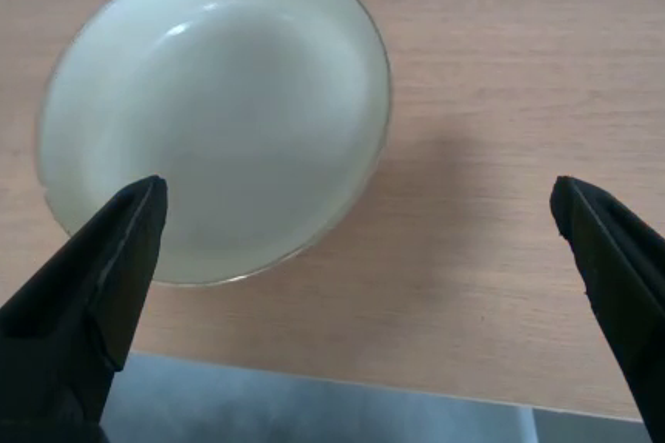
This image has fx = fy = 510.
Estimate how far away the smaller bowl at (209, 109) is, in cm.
20.3
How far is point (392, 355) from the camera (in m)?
0.173
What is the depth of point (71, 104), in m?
0.202
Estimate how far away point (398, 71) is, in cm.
21.5
